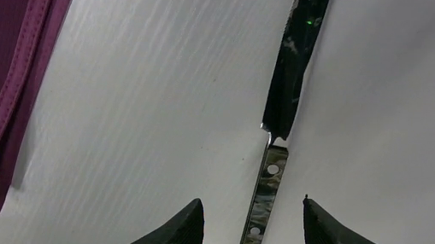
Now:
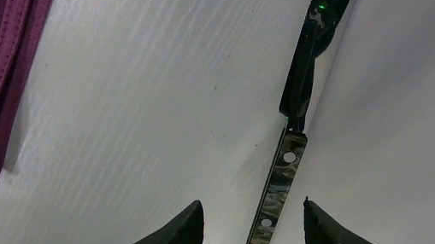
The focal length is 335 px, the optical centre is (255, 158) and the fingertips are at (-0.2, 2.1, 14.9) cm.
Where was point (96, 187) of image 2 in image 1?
[96, 201]
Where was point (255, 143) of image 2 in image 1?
[242, 157]
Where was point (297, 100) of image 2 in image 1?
[278, 115]
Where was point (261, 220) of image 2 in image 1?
[251, 228]
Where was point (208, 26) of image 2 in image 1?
[196, 54]
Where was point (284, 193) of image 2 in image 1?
[270, 202]
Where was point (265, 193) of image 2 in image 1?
[252, 203]
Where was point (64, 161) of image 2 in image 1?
[67, 178]
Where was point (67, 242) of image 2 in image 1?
out of view
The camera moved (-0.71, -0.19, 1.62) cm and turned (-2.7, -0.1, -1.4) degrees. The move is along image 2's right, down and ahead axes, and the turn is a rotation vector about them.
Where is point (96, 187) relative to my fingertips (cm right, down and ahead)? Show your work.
Match in image 1: (96, 201)
Lens distortion: small
Corrected for the turn = (96, 201) rotated by (2.7, 0.1, 1.4) degrees = (97, 181)
Parallax in y = 181 − 187 = -6 px, too small to triangulate
Depth by eye ≈ 19.0 cm
Right of the camera = (x − centre x) × depth ÷ focal length = (96 − 255) × 19.0 ÷ 335 = -9.0 cm
Down from the camera = (y − centre y) × depth ÷ focal length = (187 − 158) × 19.0 ÷ 335 = 1.6 cm
Offset = (right, down, depth) − fingertips = (-9.0, 1.6, 19.0) − (-0.2, 2.1, 14.9) = (-8.8, -0.5, 4.1) cm
Would the fingertips close on that exact spot? no
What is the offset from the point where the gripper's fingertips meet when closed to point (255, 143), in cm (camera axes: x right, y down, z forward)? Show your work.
Match in image 1: (242, 157)
Lens distortion: small
Corrected for the turn = (242, 157) rotated by (2.7, 0.1, 1.4) degrees = (243, 141)
Parallax in x = 243 − 255 = -12 px
Pixels from centre = 243 − 255 = -12 px
Depth = (focal length × move right − pixels from centre × move ahead) ÷ parallax = (335 × (-0.71) − (-12) × 1.62) ÷ (-12) = (-237.85 − (-19.44)) ÷ (-12) = -218.41 ÷ (-12) = 18.2 cm
Right of the camera = (x − centre x) × depth ÷ focal length = (255 − 255) × 18.2 ÷ 335 = 0.0 cm
Down from the camera = (y − centre y) × depth ÷ focal length = (143 − 158) × 18.2 ÷ 335 = -0.8 cm
Offset = (right, down, depth) − fingertips = (0.0, -0.8, 18.2) − (-0.2, 2.1, 14.9) = (0.2, -2.9, 3.3) cm
Would the fingertips close on that exact spot? no
